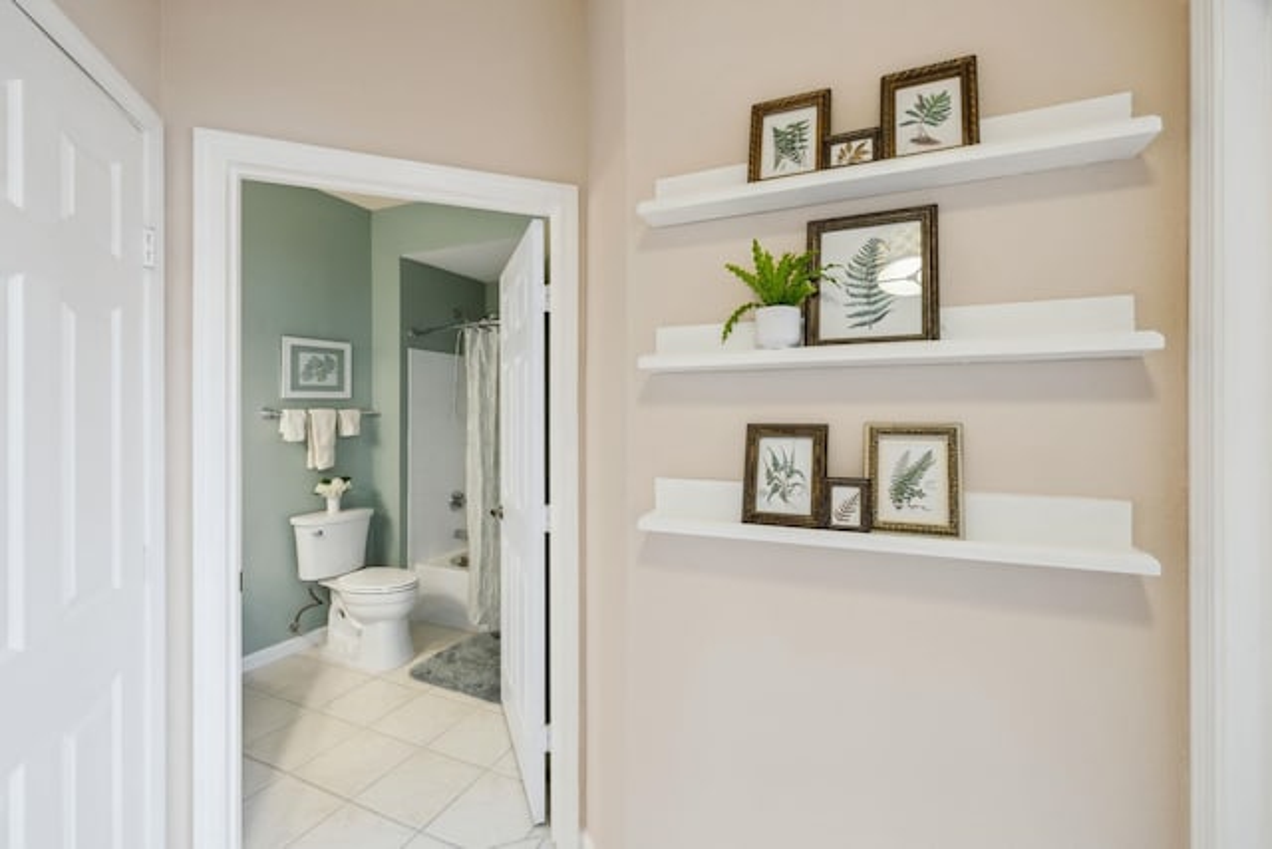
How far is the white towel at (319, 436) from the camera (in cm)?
331.1
